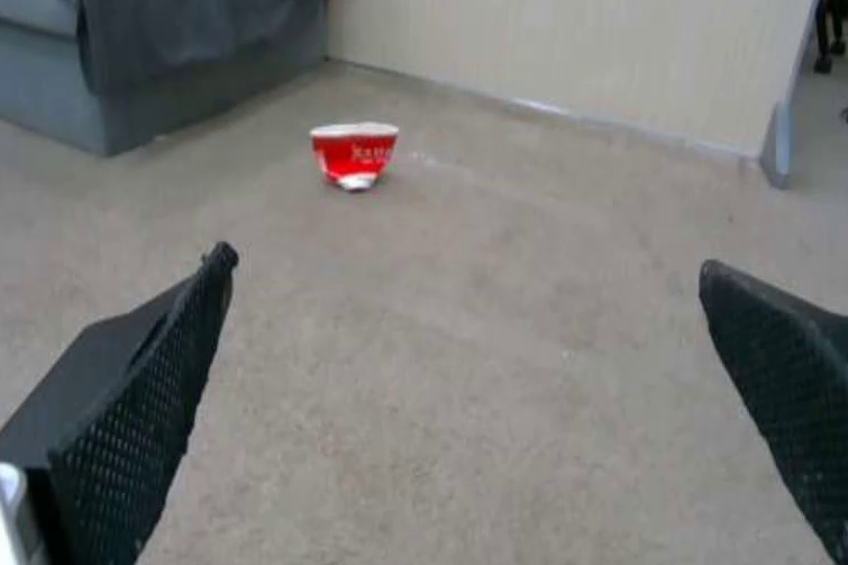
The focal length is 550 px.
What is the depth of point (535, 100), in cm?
144.0
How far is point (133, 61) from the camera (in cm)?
98.0
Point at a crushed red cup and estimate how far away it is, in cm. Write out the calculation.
Location: (353, 153)
Edges: (316, 156), (391, 156)
Size in pixels = 391 - 316 = 75 px
Actual size: about 13.8 cm
Depth = focal length * actual size / size in pixels = 550 * 13.8 / 75 = 101.2 cm
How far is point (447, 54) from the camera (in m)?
1.490
